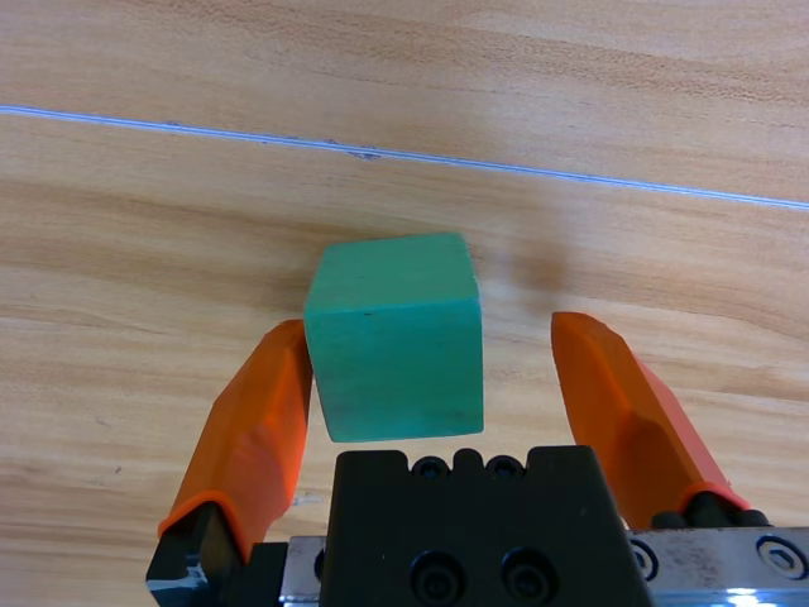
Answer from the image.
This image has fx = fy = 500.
[request] Give your best guess for how wide the cube at [392, 316] is. In millimeters, please. A rough figure will do.
[reply] 39
[request] What depth does the camera see the cube at [392, 316] at in millimeters? A rough figure will do.
[reply] 109
[request] What is the length of the cube at [392, 316] at its widest or tallest, whichever is longer in millimeters? A rough figure will do.
[reply] 55
